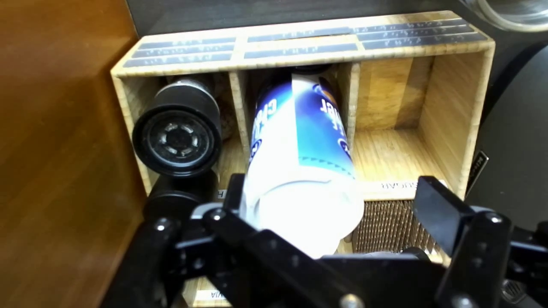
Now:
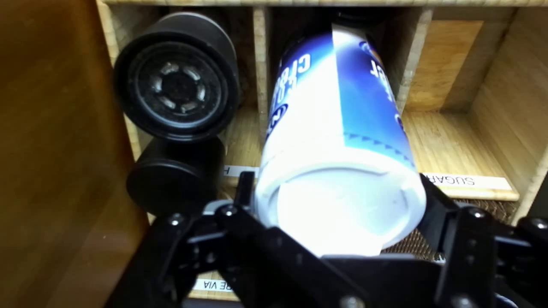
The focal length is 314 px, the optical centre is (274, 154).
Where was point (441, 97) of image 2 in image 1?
[393, 117]
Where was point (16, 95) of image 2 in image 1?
[65, 156]
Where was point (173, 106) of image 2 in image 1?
[175, 152]
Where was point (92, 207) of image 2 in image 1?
[117, 233]
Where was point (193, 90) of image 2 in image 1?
[189, 140]
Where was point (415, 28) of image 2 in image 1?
[350, 75]
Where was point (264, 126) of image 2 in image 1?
[247, 156]
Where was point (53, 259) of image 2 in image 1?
[93, 274]
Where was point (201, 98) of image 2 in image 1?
[195, 144]
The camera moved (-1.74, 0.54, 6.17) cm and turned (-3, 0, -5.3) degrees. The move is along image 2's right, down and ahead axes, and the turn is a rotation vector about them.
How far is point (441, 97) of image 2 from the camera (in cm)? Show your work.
Same point in image 1: (393, 117)
Lens distortion: small
Without the rotation = (393, 117) rotated by (3, 0, 5.3) degrees = (397, 112)
Parallax in x = 397 - 441 = -44 px
Pixels from centre = 397 - 274 = 123 px
Depth = (focal length × move right - pixels from centre × move ahead) / parallax = (314 × (-1.74) - 123 × 6.17) / (-44) = (-546.36 - 758.91) / (-44) = -1305.27 / (-44) = 29.7 cm
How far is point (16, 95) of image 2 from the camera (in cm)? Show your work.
Same point in image 1: (65, 156)
Lens distortion: small
Without the rotation = (65, 156) rotated by (3, 0, 5.3) degrees = (66, 120)
Parallax in x = 66 - 16 = 50 px
Pixels from centre = 66 - 274 = -208 px
Depth = (focal length × move right - pixels from centre × move ahead) / parallax = (314 × (-1.74) - (-208) × 6.17) / 50 = (-546.36 - (-1283.36)) / 50 = 737 / 50 = 14.7 cm
